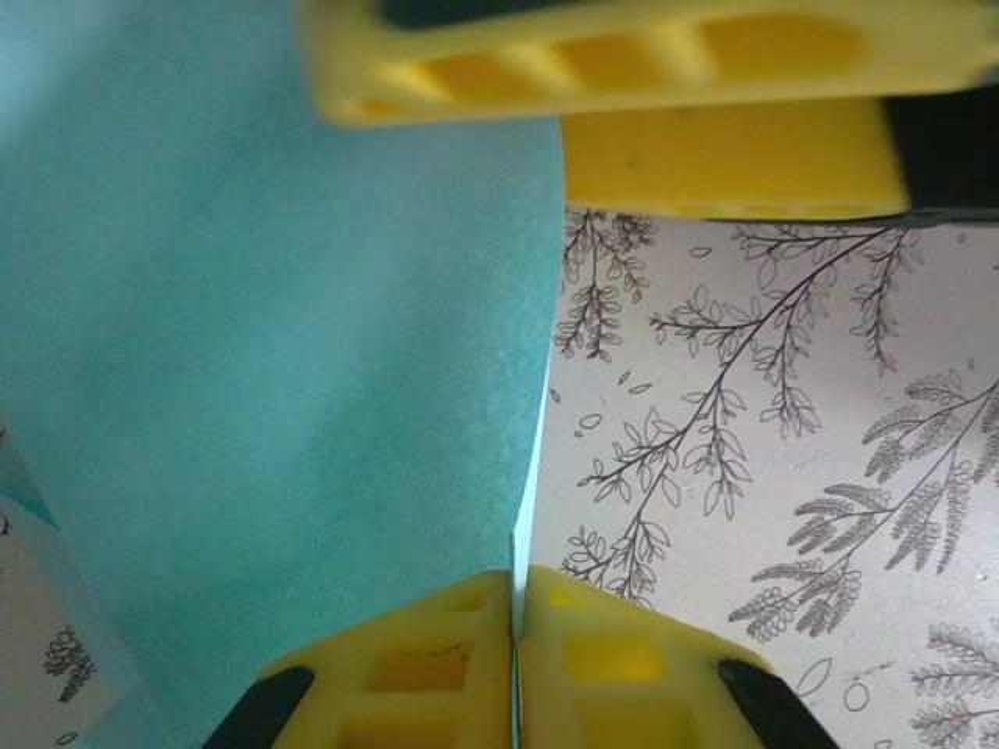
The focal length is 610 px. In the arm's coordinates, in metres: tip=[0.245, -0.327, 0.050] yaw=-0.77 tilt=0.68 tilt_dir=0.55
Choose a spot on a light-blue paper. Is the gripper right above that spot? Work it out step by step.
Light-blue paper: pixel (275, 319)
Spot straight below the gripper: (485, 574)
Error right in the picture ≈ -0.044 m
Error up in the picture ≈ 0.052 m
Picture right, in the arm's axes = (cos(yaw), sin(yaw)) = (cos(-0.77), sin(-0.77)) = (0.718, -0.696)
Picture up, in the arm's axes = (-sin(yaw), cos(yaw)) = (0.696, 0.718)
Move = error right × picture right + error up × picture up = -0.044 × (0.718, -0.696) + 0.052 × (0.696, 0.718) = (0.005, 0.068) m
New position = tip + move = (0.245, -0.327) + (0.005, 0.068) = (0.250, -0.259) m
Length of the move = √(0.005² + 0.068²) = 0.068 m
Lined up (within 0.02 m)? 0.068 ≥ 0.02, so no
